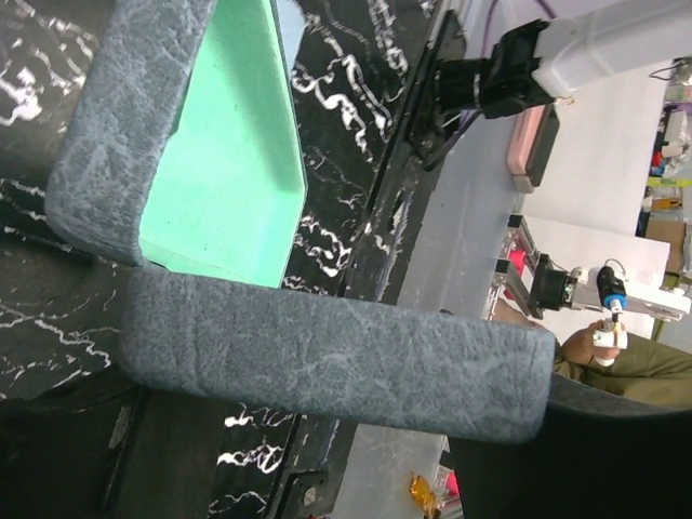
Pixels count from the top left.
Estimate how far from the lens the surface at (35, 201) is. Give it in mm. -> 228 millimetres.
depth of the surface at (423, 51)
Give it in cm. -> 53 centimetres.
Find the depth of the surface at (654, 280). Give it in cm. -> 215 centimetres.
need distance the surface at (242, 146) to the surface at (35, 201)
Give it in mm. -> 147 millimetres.
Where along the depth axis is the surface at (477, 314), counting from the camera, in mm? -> 854 millimetres.
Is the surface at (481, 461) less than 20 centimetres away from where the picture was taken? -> Yes.
